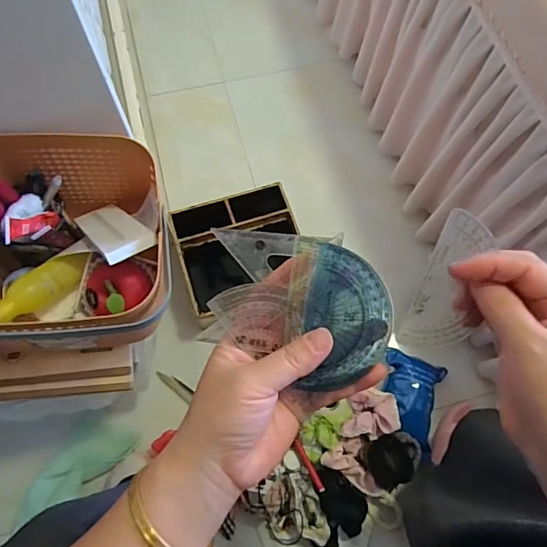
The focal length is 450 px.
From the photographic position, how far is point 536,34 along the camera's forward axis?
533 mm

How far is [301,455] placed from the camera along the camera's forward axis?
2.333 feet

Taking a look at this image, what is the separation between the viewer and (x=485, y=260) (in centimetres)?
27.2

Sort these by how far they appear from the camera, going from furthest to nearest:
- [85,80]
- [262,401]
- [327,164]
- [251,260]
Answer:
[327,164] → [85,80] → [251,260] → [262,401]

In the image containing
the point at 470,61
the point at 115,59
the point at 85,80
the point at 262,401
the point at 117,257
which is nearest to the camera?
the point at 262,401

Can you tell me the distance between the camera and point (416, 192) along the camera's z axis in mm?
850

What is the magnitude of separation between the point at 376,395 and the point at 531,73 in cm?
49.7

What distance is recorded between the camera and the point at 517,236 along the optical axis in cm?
63.5

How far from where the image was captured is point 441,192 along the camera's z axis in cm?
79.7

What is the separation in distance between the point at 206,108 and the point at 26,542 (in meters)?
0.879

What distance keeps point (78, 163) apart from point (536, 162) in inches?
23.32

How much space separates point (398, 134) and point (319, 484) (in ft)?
2.172

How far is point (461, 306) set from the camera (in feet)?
0.977

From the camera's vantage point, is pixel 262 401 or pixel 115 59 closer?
pixel 262 401

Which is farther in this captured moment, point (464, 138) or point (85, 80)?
point (464, 138)

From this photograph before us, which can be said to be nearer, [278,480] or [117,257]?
[117,257]

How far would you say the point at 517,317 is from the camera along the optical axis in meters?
0.252

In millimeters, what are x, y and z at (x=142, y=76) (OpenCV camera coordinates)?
(-301, -451, 1026)

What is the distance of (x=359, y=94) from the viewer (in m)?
1.001

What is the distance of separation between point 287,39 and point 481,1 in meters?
0.569

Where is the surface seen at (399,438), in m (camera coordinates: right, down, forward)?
(0.195, 0.256, 0.693)

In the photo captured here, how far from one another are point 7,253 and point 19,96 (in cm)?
19.8

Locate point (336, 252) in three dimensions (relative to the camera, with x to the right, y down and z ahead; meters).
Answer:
(0.039, -0.013, 0.278)
